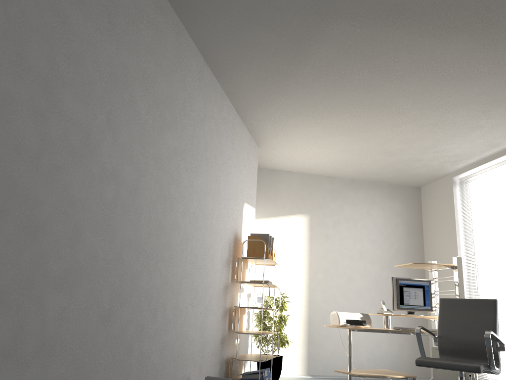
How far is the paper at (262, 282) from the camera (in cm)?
486.8
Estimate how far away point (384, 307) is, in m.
4.94
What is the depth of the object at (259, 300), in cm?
471.9
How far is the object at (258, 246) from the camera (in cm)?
481.9
